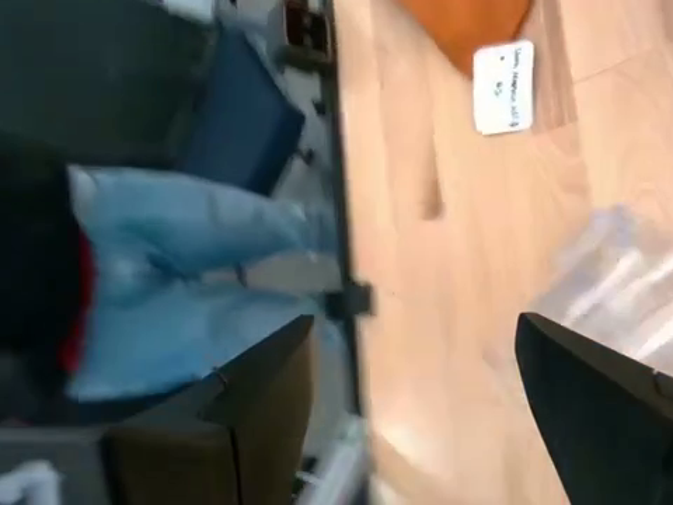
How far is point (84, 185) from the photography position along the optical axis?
788mm

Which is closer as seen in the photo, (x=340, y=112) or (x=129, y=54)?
(x=340, y=112)

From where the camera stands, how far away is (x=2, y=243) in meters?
0.649

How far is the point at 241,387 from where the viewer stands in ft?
0.226

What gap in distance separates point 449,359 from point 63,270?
2.144ft

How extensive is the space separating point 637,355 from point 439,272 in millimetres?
123

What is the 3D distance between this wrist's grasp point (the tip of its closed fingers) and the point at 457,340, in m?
0.184

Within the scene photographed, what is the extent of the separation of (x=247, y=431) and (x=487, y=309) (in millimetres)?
225

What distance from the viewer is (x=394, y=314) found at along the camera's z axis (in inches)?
12.70

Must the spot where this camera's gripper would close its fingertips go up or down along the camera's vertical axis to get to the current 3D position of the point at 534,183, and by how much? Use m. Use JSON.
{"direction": "up", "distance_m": 0.058}

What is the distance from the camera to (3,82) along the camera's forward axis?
1123 millimetres

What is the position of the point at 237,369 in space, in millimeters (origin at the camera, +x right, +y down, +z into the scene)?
(-16, 19, 75)

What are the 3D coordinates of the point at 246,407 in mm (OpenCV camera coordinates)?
(-12, 21, 64)

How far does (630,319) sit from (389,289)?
160 millimetres

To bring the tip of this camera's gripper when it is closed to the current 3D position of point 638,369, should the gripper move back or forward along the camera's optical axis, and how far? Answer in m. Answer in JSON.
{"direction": "back", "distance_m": 0.038}

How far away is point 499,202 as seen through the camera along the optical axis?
259 millimetres

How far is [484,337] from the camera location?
265mm

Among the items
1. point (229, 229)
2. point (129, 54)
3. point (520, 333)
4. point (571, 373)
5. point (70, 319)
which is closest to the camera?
point (571, 373)

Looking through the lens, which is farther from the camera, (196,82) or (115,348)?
(196,82)

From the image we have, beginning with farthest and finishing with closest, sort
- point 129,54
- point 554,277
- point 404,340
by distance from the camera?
point 129,54, point 404,340, point 554,277

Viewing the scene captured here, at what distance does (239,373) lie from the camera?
0.074 meters

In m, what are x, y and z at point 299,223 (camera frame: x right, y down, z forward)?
(-0.075, -0.059, 0.951)

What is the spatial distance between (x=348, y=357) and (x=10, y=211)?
58.4cm

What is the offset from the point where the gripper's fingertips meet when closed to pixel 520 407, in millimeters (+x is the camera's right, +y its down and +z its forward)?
(84, 68, 138)

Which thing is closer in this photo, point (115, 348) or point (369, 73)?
point (369, 73)

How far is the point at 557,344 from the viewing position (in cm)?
8.2
